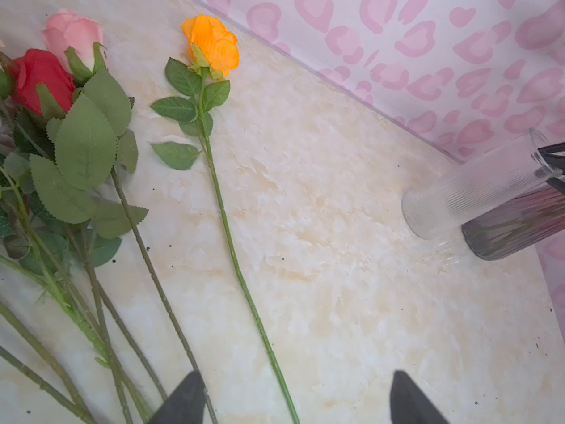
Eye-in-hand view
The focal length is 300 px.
Which way should the wrist shift in the image, left or right, to go from hovering above the pink rose at pixel [72, 31] to hovering above the orange rose at pixel [209, 36]?
Answer: Right
Swiping the pink rose at pixel [72, 31] toward the gripper: right or left, from the camera's view?
Answer: Right
